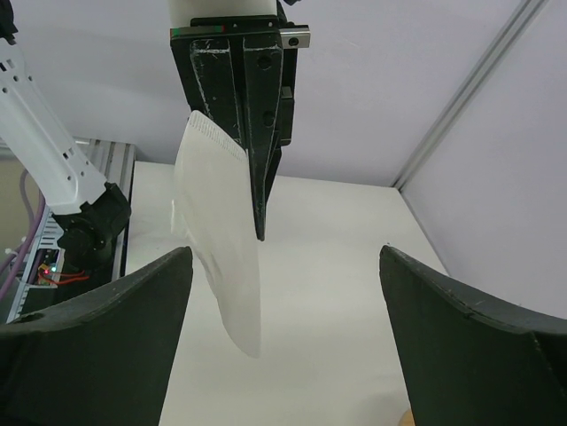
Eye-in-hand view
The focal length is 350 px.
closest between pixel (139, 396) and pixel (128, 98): pixel (139, 396)
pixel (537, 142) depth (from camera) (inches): 26.6
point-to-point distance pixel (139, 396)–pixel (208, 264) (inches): 2.7
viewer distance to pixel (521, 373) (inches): 2.3
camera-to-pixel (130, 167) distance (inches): 28.4
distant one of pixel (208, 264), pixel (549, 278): pixel (549, 278)
